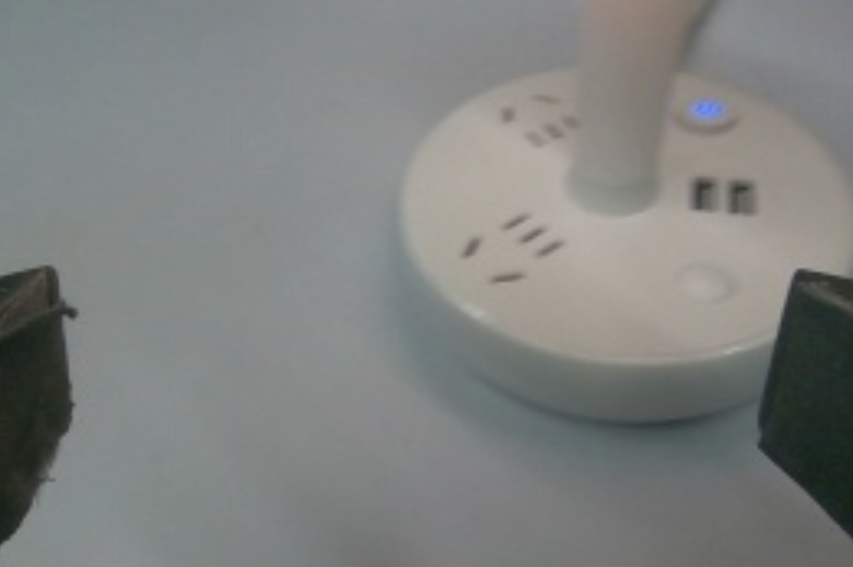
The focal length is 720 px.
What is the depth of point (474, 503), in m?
0.171
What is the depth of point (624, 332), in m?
0.161
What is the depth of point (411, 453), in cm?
18.2
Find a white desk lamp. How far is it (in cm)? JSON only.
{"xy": [624, 201], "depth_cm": 18.1}
